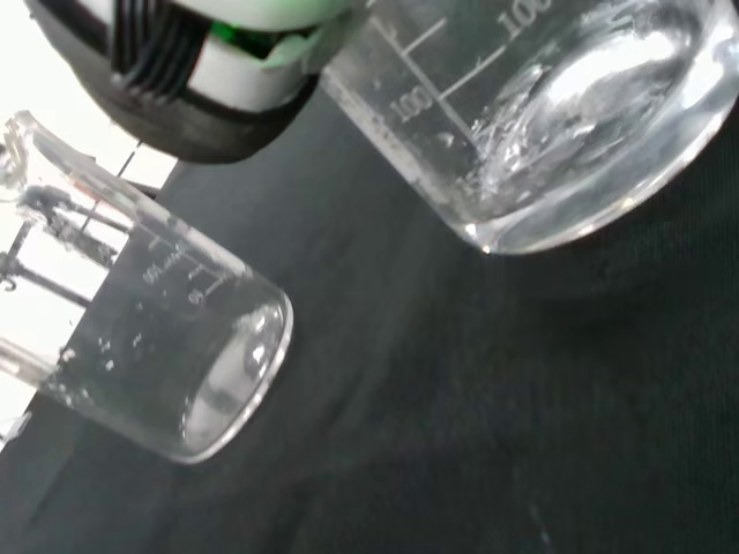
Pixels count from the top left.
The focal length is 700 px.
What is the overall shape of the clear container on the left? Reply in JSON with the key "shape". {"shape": "cylindrical"}
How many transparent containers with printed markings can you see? Two containers
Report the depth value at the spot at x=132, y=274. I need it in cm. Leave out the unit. 19
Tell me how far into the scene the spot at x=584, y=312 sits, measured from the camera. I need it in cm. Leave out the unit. 12
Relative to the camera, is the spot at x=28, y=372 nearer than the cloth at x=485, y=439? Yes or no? no
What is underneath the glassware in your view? A black cloth-like surface
